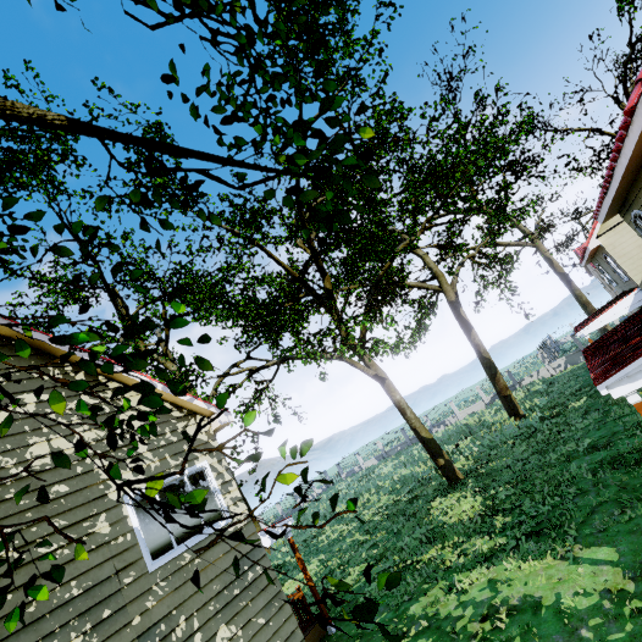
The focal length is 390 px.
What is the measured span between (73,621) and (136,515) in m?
1.68

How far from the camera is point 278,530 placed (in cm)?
1177

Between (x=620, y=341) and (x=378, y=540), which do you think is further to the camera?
(x=378, y=540)

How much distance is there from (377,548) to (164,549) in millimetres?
11525

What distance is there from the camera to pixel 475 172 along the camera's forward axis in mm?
19270

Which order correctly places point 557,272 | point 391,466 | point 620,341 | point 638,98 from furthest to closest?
point 557,272, point 391,466, point 620,341, point 638,98

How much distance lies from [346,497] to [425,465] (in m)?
9.10

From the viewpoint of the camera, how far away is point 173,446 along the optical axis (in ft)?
28.2

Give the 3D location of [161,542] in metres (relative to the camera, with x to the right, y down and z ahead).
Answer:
(-2.98, 4.13, 7.36)

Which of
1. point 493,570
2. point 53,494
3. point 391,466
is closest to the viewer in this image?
point 53,494

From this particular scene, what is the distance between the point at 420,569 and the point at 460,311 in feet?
57.5

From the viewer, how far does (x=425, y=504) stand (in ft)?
59.1

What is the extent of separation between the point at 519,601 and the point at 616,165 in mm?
8996

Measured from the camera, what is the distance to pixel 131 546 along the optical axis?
22.7 ft

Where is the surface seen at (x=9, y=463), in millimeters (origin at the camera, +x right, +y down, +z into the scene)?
(-5031, 2286, 6309)

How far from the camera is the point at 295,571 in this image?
1992 cm

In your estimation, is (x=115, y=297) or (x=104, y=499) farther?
(x=115, y=297)

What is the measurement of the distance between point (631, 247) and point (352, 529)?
64.4 ft

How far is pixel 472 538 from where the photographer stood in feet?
38.4

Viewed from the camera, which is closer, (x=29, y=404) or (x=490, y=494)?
(x=29, y=404)

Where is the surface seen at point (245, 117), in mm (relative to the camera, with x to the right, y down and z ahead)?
(-660, -1786, 3387)

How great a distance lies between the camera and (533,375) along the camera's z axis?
3655cm

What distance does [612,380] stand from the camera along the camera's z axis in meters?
6.08
